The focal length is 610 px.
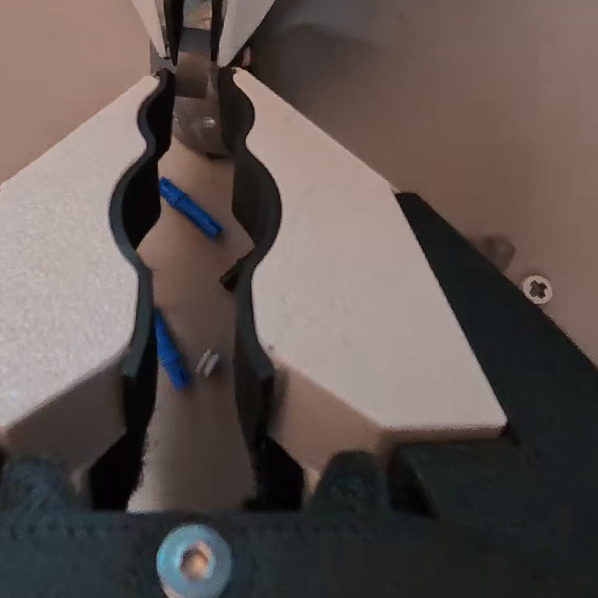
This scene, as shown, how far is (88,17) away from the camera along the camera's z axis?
0.177m

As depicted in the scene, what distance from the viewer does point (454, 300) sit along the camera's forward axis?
84 mm

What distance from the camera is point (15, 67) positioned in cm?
17.7

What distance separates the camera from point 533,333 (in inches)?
3.23

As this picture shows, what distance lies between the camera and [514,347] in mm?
80

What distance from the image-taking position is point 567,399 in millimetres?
76

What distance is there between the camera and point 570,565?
6.5cm
